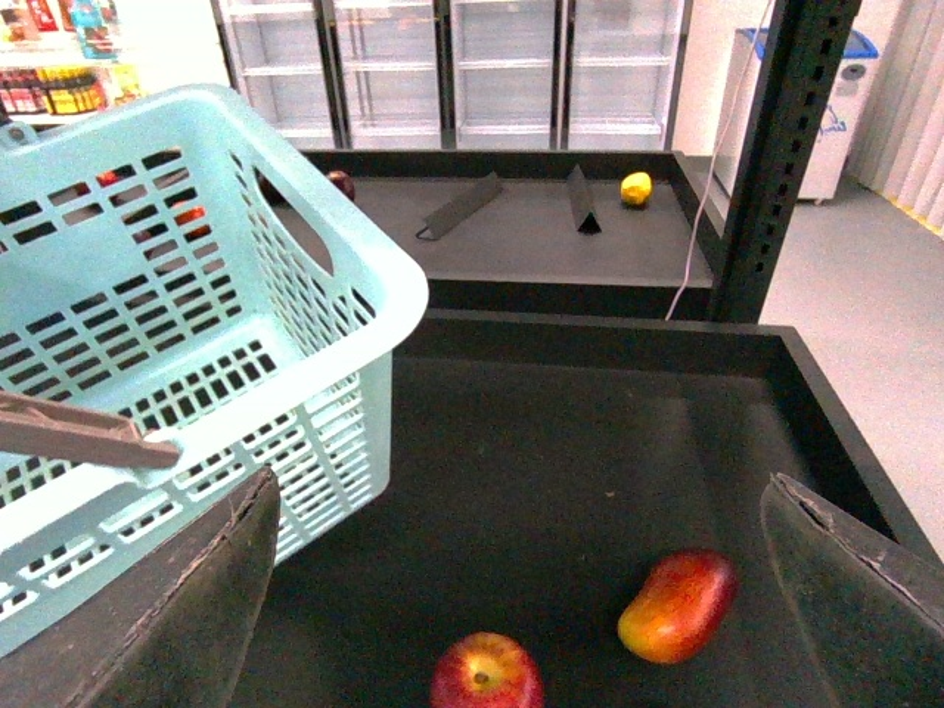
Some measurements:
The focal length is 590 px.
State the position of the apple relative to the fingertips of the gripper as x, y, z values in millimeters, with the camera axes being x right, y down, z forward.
[3, 197, 312]
